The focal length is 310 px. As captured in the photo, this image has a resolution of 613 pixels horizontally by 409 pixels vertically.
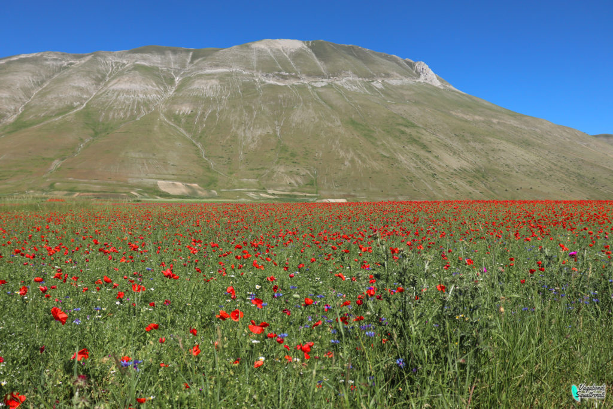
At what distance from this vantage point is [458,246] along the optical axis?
9.19m

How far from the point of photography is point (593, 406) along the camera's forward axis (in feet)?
7.63

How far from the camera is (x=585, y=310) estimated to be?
12.8 ft

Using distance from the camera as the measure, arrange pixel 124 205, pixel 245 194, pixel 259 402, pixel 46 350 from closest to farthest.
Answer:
pixel 259 402 < pixel 46 350 < pixel 124 205 < pixel 245 194

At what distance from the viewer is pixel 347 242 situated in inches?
412

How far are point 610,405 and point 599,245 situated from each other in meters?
9.71

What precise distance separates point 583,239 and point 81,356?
1347cm

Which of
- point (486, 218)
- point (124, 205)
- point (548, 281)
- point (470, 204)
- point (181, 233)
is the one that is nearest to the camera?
point (548, 281)

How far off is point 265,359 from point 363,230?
30.4 ft

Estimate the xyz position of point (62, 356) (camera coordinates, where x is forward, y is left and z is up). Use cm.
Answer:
(317, 247, -154)

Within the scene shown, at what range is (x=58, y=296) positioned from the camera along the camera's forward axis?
5035mm

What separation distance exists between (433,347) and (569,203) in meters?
23.4

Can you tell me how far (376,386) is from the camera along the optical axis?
221cm

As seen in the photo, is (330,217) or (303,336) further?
(330,217)

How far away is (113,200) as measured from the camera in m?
32.2

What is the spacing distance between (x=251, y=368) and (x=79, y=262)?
6542 millimetres

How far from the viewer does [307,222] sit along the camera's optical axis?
15.0 metres

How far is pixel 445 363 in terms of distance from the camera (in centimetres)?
250

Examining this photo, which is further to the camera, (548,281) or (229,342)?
(548,281)

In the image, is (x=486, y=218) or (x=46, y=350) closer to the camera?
(x=46, y=350)

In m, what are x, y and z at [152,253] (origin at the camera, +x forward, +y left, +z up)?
(8.35, 4.11, -1.29)

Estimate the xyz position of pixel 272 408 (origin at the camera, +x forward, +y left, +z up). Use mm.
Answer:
(2367, 260, -1539)

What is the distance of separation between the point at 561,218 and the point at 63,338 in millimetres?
18290
